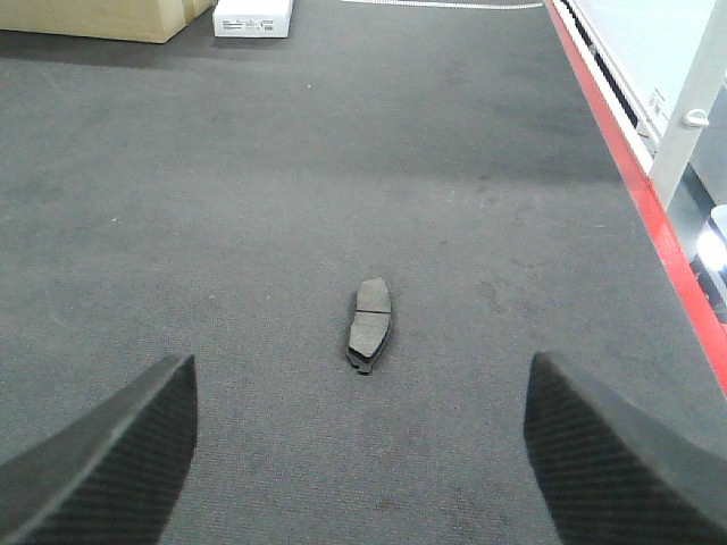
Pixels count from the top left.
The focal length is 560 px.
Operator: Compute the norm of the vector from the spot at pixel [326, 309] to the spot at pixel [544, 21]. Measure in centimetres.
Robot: about 99.0 centimeters
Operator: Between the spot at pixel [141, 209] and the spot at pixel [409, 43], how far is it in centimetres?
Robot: about 69.7 centimeters
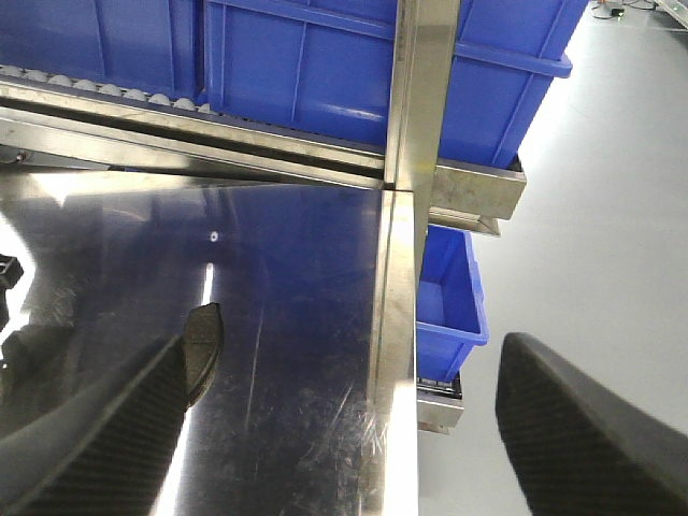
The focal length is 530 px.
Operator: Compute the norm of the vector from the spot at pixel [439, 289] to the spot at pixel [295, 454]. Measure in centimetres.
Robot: about 101.6 centimeters
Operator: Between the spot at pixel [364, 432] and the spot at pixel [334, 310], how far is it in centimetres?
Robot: about 13.5 centimeters
